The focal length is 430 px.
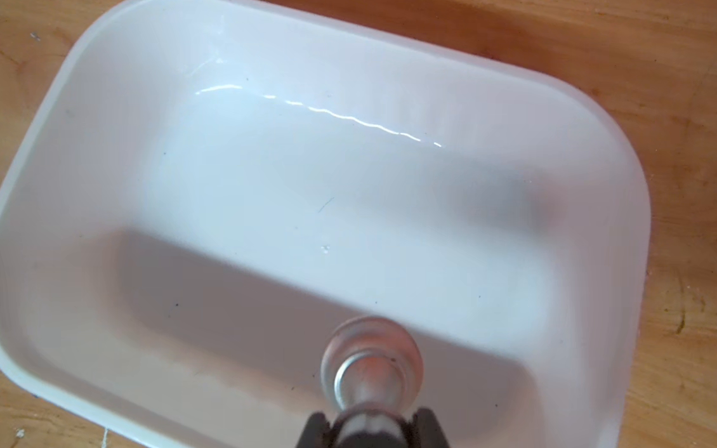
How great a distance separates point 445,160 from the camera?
0.225m

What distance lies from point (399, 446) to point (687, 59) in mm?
256

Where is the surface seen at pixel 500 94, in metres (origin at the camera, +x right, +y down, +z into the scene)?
(0.060, -0.051, 0.175)

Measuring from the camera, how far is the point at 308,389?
21.7 cm

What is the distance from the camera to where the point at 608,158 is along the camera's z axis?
0.158 metres

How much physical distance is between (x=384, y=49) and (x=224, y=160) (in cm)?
11.2

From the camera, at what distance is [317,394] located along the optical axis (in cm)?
21.6

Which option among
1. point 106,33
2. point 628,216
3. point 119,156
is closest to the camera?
point 628,216

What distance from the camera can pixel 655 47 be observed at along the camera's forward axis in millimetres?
228

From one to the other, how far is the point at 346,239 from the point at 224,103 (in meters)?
0.103

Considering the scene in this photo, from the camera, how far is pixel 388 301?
21.6cm

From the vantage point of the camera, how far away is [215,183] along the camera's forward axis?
237mm

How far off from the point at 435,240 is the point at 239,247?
0.338ft

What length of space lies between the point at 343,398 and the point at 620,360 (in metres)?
0.097

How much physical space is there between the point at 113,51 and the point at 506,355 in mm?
229

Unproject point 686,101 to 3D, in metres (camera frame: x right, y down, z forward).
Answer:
(0.178, -0.062, 0.221)

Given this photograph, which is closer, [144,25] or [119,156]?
[144,25]

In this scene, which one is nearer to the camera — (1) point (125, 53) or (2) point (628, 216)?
(2) point (628, 216)

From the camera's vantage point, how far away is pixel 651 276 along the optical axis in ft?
0.681

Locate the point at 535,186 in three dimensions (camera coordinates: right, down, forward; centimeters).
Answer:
(9.0, -1.8, 21.2)

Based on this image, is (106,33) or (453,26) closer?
(106,33)

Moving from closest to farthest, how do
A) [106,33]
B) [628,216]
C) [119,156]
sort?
[628,216] → [106,33] → [119,156]

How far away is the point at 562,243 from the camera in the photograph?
20.1 cm
